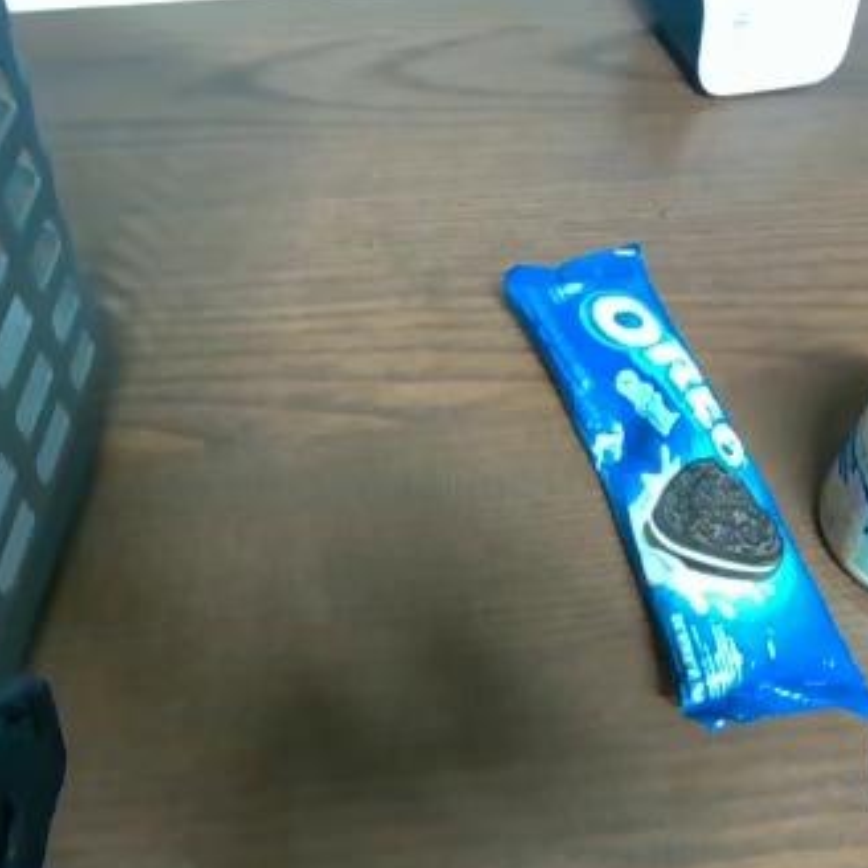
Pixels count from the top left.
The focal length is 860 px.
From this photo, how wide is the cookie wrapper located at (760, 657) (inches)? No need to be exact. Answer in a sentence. The width across the cookie wrapper located at (760, 657) works out to 2 in.
